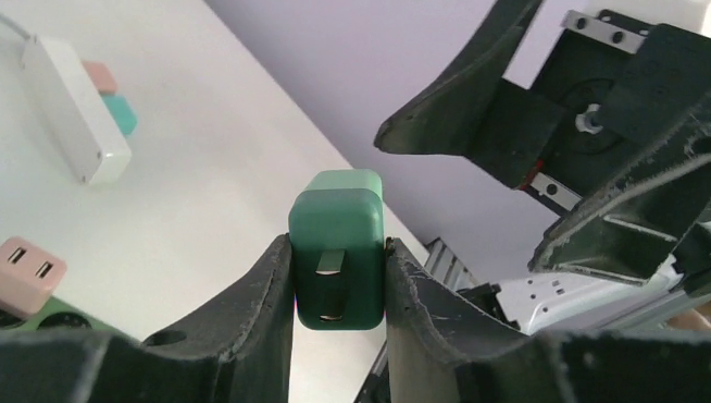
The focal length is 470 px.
Please report the distance between the lens and pixel 191,303. I need it in inches. Number only.
17.6

Figure out whether pixel 328,38 or pixel 110,301 is nearer the camera.
pixel 110,301

What's the depth to pixel 244,143, in inches? Number only.
25.6

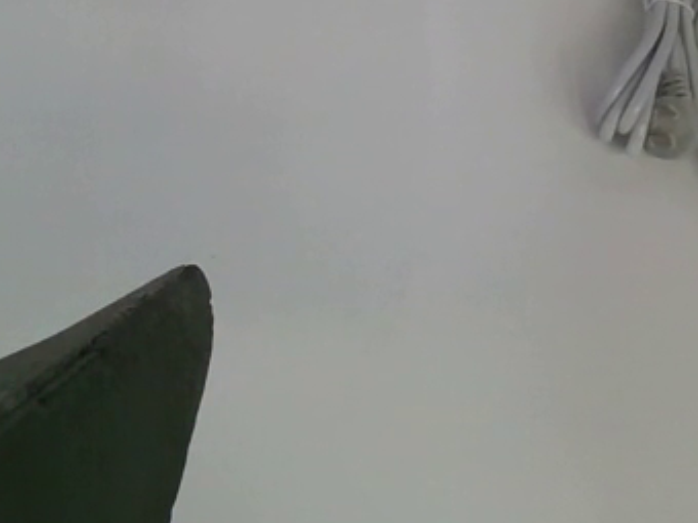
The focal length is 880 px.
Please report the distance between the lens and pixel 549,140. I need it in inches. Number only.
18.4

What's the depth to pixel 249,466, in inches? Number only.
15.6

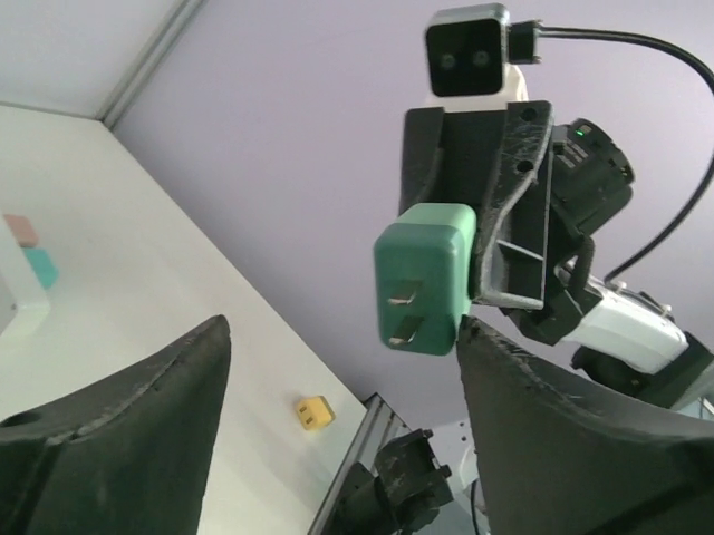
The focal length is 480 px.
Please report the distance between the lens and pixel 291,185. I need it in inches. Number only.
33.4

What's the depth to pixel 587,353, in inches? Number only.
21.0

